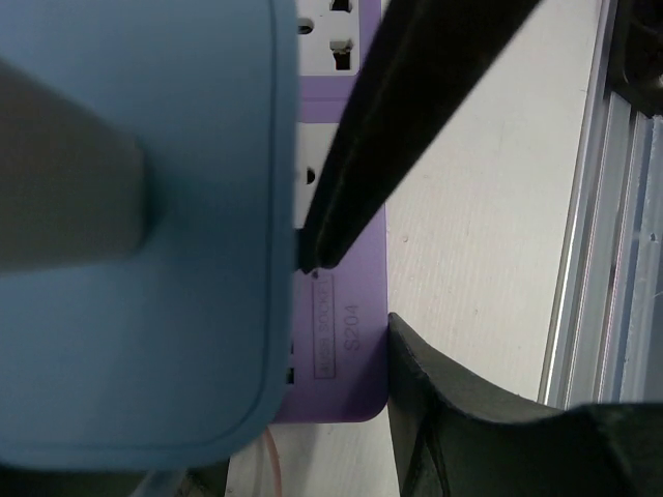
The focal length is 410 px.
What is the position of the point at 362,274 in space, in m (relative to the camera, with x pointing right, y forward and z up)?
(0.007, 0.126, -0.007)

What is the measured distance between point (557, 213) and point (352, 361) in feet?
0.581

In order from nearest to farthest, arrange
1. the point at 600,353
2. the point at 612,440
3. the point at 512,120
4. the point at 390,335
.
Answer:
the point at 612,440
the point at 390,335
the point at 512,120
the point at 600,353

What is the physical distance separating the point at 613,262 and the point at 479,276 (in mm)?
114

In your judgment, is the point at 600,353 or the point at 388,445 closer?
the point at 388,445

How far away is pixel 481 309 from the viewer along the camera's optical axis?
0.207 m

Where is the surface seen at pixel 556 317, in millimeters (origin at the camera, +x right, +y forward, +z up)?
(126, 231, -38)

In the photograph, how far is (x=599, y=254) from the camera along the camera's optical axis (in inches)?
9.82

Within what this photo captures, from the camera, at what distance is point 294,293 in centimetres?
12.6

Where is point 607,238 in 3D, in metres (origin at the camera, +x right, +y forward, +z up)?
(0.171, 0.254, 0.008)

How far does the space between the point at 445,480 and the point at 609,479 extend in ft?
0.132

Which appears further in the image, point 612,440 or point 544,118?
point 544,118

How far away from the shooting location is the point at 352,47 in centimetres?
12.8

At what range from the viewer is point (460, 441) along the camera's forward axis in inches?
2.37

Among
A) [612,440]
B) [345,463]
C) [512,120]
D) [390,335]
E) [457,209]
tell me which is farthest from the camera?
[512,120]

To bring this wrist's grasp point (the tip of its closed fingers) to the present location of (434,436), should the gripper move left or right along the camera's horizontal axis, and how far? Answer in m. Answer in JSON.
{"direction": "right", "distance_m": 0.026}

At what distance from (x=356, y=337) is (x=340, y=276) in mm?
19

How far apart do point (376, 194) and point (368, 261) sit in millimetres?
83

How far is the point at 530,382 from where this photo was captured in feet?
0.727

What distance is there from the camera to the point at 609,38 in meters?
0.267

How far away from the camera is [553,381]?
0.747 feet

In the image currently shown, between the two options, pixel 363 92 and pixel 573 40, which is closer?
pixel 363 92

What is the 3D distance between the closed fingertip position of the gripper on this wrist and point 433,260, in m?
0.074

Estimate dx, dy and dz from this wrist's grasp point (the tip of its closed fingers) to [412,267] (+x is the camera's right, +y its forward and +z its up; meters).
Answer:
(0.043, 0.041, 0.017)

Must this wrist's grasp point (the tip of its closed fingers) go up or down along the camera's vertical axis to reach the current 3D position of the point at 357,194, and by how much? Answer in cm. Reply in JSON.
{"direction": "up", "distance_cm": 3.1}

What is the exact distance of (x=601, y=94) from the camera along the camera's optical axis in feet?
0.851
